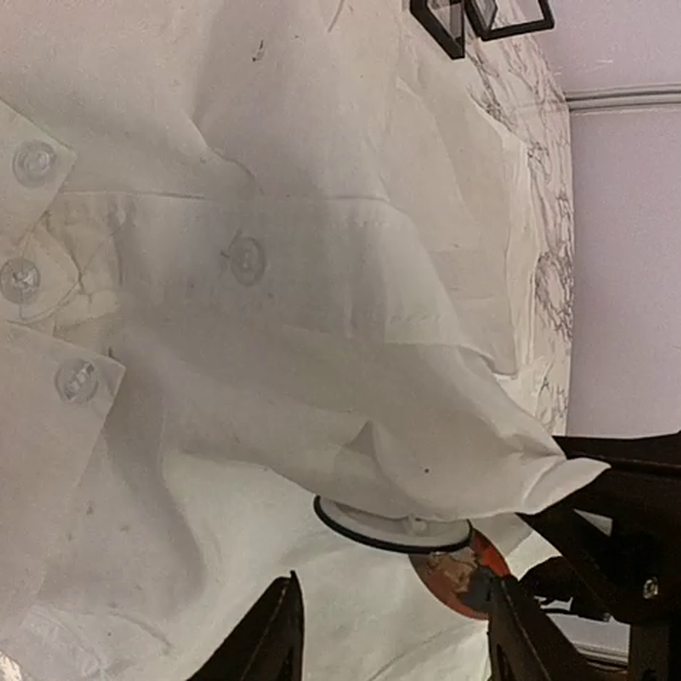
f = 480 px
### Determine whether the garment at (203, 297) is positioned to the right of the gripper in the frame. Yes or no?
no

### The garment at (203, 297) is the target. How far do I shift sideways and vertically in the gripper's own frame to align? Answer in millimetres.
left by 54 / up by 48

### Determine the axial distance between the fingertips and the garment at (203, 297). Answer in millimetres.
59

